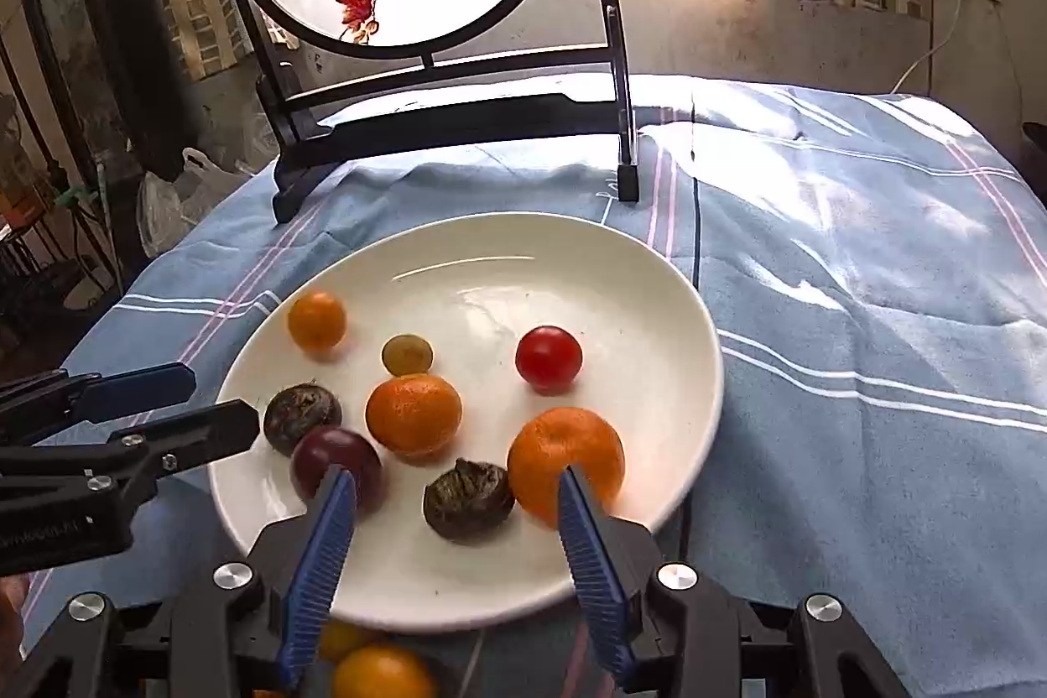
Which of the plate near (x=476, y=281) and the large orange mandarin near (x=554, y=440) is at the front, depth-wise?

large orange mandarin

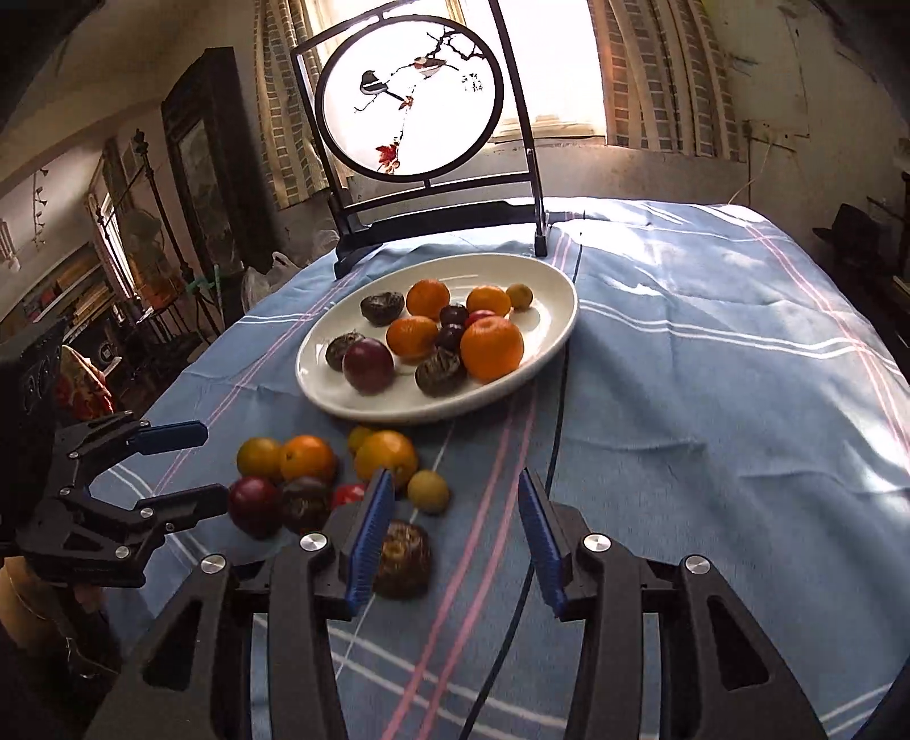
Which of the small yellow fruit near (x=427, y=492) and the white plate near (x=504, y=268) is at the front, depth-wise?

small yellow fruit

